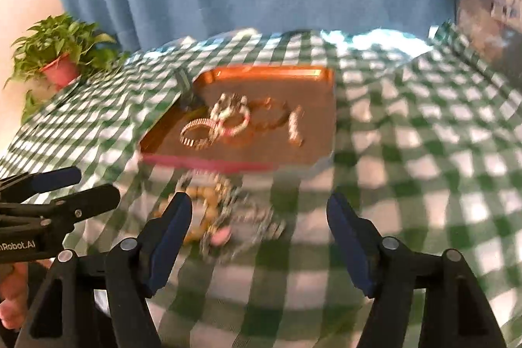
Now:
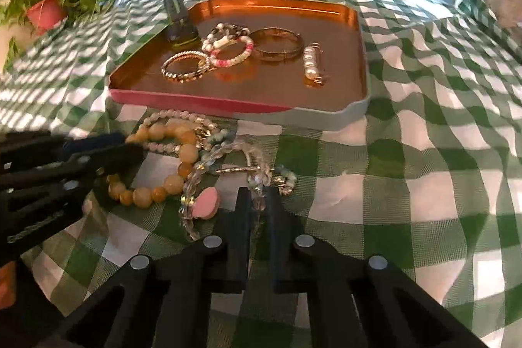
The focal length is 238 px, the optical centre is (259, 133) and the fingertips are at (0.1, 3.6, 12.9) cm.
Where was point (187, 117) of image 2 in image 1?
[207, 177]
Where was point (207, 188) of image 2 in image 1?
[224, 225]
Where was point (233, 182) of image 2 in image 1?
[242, 220]
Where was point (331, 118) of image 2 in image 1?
[306, 171]
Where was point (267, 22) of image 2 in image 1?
[261, 89]
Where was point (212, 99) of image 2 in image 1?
[222, 161]
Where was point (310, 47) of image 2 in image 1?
[294, 113]
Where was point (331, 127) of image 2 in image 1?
[306, 177]
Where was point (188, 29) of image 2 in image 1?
[197, 101]
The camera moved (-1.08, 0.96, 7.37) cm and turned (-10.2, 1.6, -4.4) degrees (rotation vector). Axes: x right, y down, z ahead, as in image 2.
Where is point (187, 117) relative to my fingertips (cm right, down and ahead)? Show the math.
Match in image 1: (207, 177)
Lens distortion: too large to triangulate
Depth by eye ~ 17.9 cm
Right of the camera ~ -5.6 cm
Down from the camera ~ -1.3 cm
Offset = (right, down, depth) - fingertips = (-5.6, -1.3, 17.9) - (0.1, 3.6, 12.9) = (-5.7, -4.9, 5.0) cm
Between the fingers? no
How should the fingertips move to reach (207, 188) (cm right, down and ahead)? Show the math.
Match in image 1: (224, 225)
Lens distortion: too large to triangulate
Depth by eye ~ 12.8 cm
Right of the camera ~ -2.9 cm
Down from the camera ~ 3.1 cm
Offset = (right, down, depth) - fingertips = (-2.9, 3.1, 12.8) - (0.1, 3.6, 12.9) = (-3.0, -0.5, -0.1) cm
Between the fingers? maybe
